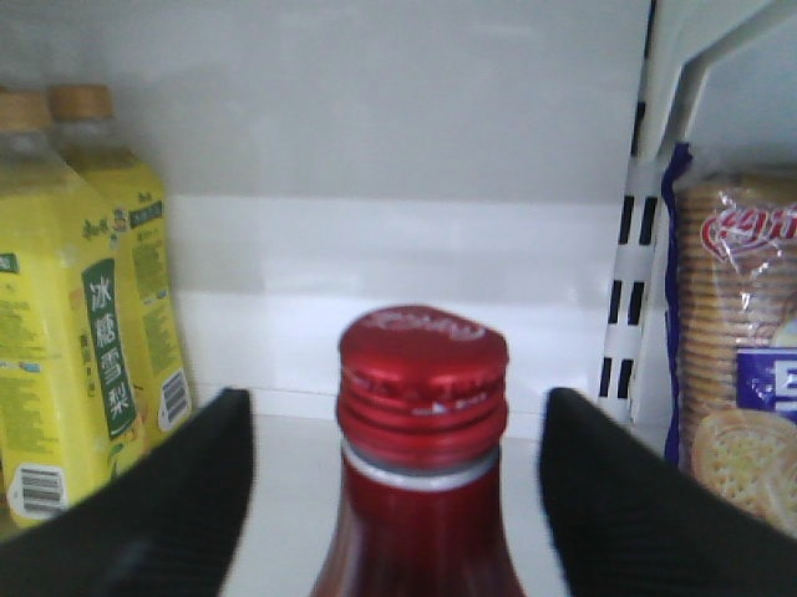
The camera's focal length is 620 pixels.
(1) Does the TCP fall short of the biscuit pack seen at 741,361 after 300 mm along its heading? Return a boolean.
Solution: False
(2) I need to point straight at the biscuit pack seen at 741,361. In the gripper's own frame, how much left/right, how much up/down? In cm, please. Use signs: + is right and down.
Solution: (+14.6, +5.4)
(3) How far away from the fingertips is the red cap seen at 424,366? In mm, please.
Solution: 39
